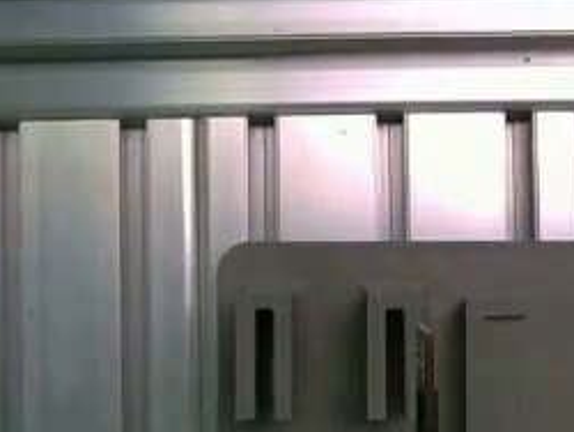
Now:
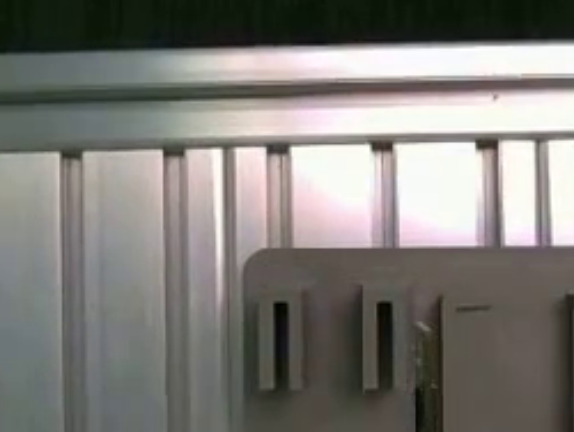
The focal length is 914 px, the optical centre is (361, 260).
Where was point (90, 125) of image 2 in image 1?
[31, 89]
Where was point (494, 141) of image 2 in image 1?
[528, 112]
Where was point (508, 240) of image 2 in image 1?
[544, 233]
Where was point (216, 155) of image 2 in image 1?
[186, 127]
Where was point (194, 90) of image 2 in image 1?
[159, 47]
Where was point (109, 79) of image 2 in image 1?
[53, 31]
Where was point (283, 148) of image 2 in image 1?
[268, 119]
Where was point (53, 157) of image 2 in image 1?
out of view
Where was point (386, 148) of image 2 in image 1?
[396, 120]
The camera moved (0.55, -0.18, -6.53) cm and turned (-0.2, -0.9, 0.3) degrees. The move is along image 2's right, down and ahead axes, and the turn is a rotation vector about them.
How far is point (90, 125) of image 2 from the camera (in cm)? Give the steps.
Same point in image 1: (31, 89)
Lens distortion: small
With the camera's turn undone = (31, 89) rotated by (0.2, 0.9, -0.3) degrees = (46, 88)
Disparity in x = 46 − 90 = -44 px
Pixels from centre = 46 − 361 = -315 px
Depth = (focal length × move right − pixels from centre × move ahead) ÷ disparity = (914 × 0.55 − (-315) × (-6.53)) ÷ (-44) = (502.7 − 2056.95) ÷ (-44) = -1554.25 ÷ (-44) = 35.3 cm
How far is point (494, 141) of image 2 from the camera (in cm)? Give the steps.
Same point in image 1: (528, 112)
Lens distortion: small
With the camera's turn undone = (528, 112) rotated by (0.2, 0.9, -0.3) degrees = (542, 107)
Disparity in x = 542 − 494 = 48 px
Pixels from centre = 542 − 361 = 181 px
Depth = (focal length × move right − pixels from centre × move ahead) ÷ disparity = (914 × 0.55 − 181 × (-6.53)) ÷ 48 = (502.7 − (-1181.93)) ÷ 48 = 1684.63 ÷ 48 = 35.1 cm
